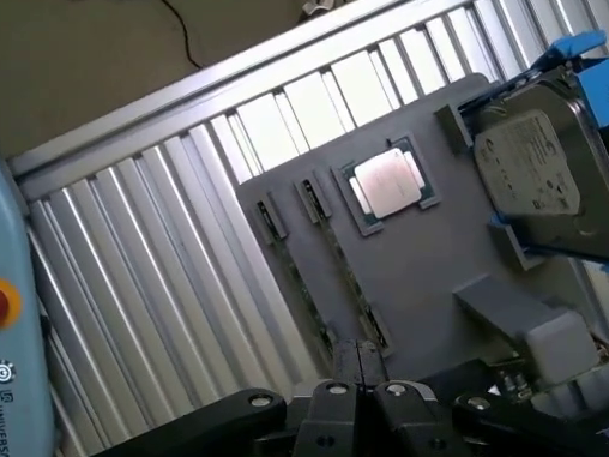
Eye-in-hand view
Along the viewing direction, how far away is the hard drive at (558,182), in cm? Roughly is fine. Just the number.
24
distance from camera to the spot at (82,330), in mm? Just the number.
374
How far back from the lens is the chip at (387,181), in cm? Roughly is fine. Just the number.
34
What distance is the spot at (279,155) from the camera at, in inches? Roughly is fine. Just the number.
14
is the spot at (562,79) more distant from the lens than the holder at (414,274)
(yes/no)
No.
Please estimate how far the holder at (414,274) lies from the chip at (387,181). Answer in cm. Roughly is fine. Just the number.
7
